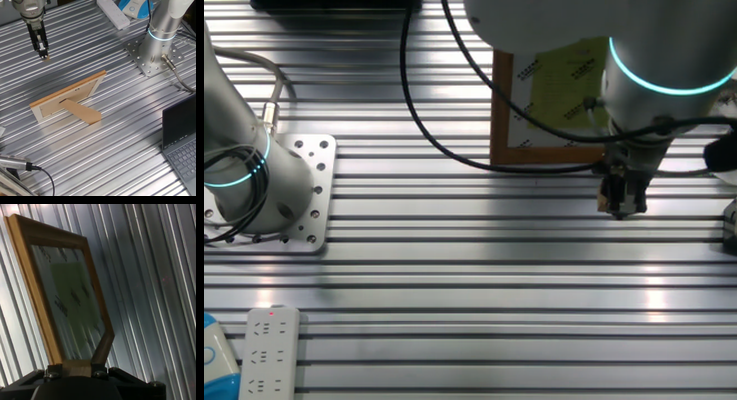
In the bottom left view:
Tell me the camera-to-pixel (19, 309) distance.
I'd estimate 0.591m.
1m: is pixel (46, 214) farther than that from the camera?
No.
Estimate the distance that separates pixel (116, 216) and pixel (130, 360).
I get 0.362m.
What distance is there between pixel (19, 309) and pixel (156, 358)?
Best guess: 0.370m.
